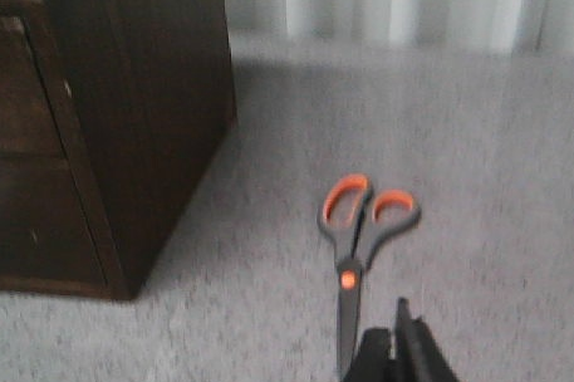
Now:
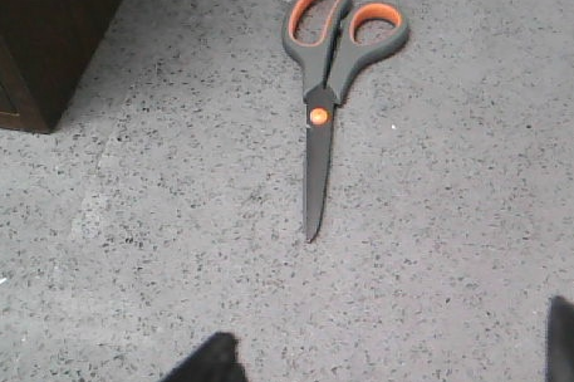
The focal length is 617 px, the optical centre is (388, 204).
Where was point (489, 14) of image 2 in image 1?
[485, 196]
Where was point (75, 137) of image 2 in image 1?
[151, 306]
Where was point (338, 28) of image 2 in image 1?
[363, 211]
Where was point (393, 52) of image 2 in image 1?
[408, 228]
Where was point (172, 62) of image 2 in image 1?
[230, 243]
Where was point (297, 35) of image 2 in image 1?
[329, 218]
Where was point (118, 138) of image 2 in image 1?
[185, 305]
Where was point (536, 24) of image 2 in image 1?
[525, 202]
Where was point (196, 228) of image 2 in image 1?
[248, 375]
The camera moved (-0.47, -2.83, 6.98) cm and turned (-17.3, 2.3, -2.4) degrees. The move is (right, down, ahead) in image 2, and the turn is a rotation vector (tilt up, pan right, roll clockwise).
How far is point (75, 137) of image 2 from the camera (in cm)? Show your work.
Match in image 1: (151, 306)
Lens distortion: small
With the camera's turn undone = (151, 306) rotated by (17.3, -2.3, 2.4) degrees = (122, 108)
Shift in x = 122 - 75 = 47 px
Pixels from centre = 122 - 388 = -266 px
Depth = (focal length * move right - pixels from centre * move ahead) / shift = (617 * (-0.47) - (-266) * 6.98) / 47 = (-289.99 - (-1856.68)) / 47 = 1566.69 / 47 = 33.3 cm
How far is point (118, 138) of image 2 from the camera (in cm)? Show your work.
Match in image 1: (185, 305)
Lens distortion: small
With the camera's turn undone = (185, 305) rotated by (17.3, -2.3, 2.4) degrees = (157, 108)
Shift in x = 157 - 118 = 39 px
Pixels from centre = 157 - 388 = -231 px
Depth = (focal length * move right - pixels from centre * move ahead) / shift = (617 * (-0.47) - (-231) * 6.98) / 39 = (-289.99 - (-1612.38)) / 39 = 1322.39 / 39 = 33.9 cm
